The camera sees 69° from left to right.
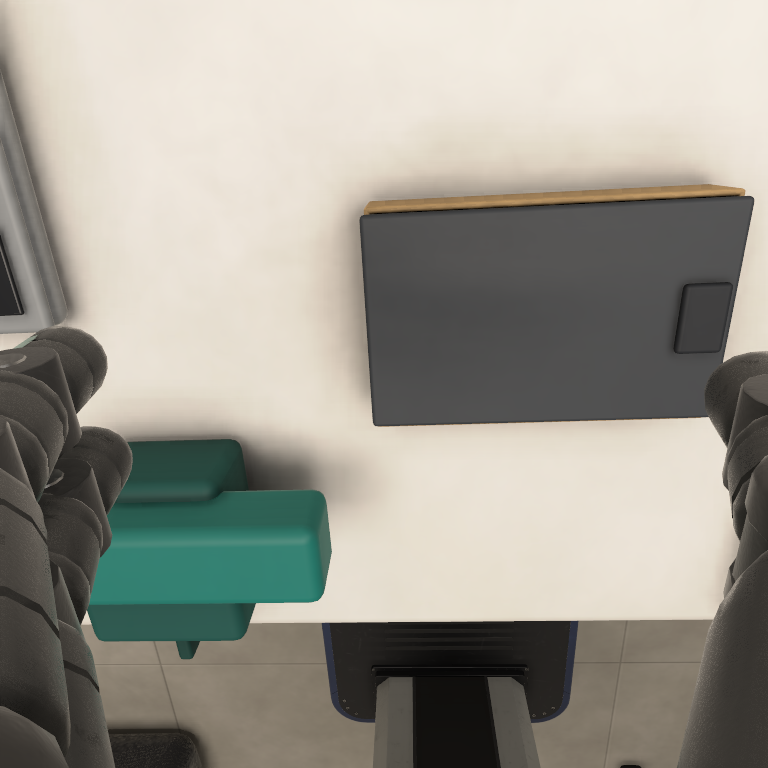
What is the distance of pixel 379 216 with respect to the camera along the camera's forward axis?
0.267 metres

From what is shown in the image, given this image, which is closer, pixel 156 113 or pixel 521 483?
pixel 156 113

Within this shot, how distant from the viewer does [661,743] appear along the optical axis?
1535 millimetres

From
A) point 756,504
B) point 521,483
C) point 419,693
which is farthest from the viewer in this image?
point 419,693

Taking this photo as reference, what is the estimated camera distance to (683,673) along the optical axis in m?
1.430

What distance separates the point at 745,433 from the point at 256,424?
0.291m

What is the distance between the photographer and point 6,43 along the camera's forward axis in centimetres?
28.1

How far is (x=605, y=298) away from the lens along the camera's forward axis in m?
0.278

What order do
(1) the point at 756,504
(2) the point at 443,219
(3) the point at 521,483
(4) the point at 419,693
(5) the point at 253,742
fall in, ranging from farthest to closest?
(5) the point at 253,742, (4) the point at 419,693, (3) the point at 521,483, (2) the point at 443,219, (1) the point at 756,504

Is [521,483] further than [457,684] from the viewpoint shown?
No

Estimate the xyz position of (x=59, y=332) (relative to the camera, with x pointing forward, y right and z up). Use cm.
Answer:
(14.4, -8.3, 1.3)

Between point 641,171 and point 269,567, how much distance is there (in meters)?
0.283

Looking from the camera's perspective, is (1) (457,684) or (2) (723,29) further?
(1) (457,684)

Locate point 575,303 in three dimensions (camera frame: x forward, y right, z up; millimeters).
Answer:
(279, 96, 40)

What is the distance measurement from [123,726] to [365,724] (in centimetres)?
69.4

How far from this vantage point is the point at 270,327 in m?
0.334

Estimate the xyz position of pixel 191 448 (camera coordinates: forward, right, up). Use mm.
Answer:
(349, -120, -40)

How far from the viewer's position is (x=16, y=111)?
0.293 m

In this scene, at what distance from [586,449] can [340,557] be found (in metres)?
0.185

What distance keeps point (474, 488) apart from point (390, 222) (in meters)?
0.189

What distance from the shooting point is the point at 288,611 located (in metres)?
0.421

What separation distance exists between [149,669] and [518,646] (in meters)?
1.021

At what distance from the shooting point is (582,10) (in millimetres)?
266
